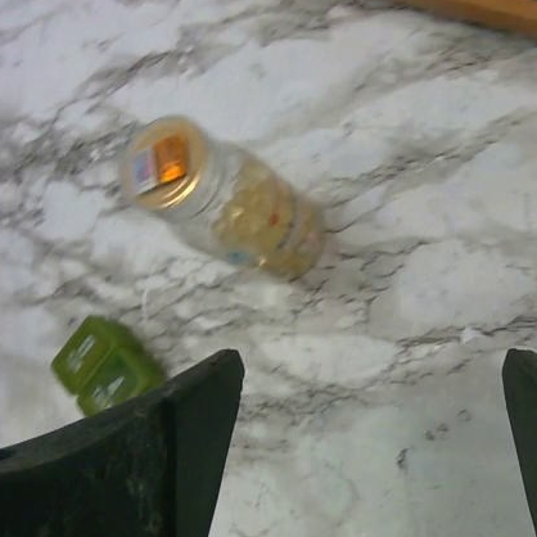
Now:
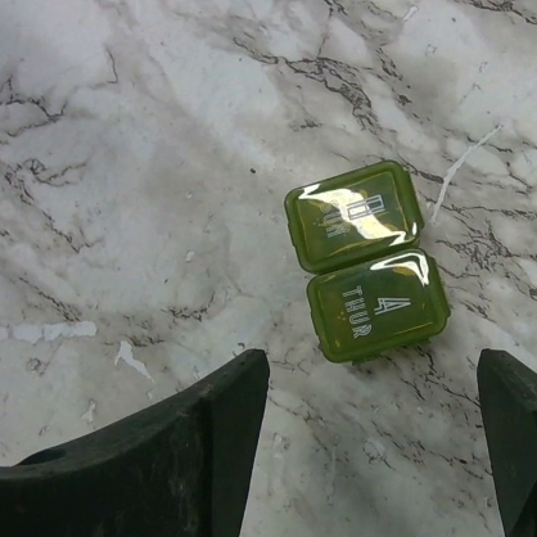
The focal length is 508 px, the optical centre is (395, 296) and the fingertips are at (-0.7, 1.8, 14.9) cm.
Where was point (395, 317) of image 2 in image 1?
[120, 390]
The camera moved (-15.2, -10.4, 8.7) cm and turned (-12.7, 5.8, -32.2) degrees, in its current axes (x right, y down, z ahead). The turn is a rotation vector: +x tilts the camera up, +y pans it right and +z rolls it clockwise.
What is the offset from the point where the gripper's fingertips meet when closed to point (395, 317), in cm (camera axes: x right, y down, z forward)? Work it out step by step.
Match in image 1: (120, 390)
Lens distortion: small
With the camera's turn undone = (120, 390) rotated by (12.7, -5.8, 32.2) degrees = (69, 96)
Shift in x = 69 - 395 = -326 px
Pixels from centre = 69 - 395 = -326 px
Depth = (focal length * move right - pixels from centre * move ahead) / shift = (508 * (-15.2) - (-326) * 8.7) / (-326) = (-7721.6 - (-2836.2)) / (-326) = -4885.4 / (-326) = 15.0 cm
Right of the camera = (x - centre x) * depth / focal length = (395 - 395) * 15.0 / 508 = 0.0 cm
Down from the camera = (y - centre y) * depth / focal length = (317 - 296) * 15.0 / 508 = 0.6 cm
Offset = (right, down, depth) - fingertips = (0.0, 0.6, 15.0) - (-0.7, 1.8, 14.9) = (0.7, -1.2, 0.1) cm
Would the fingertips close on that exact spot? maybe
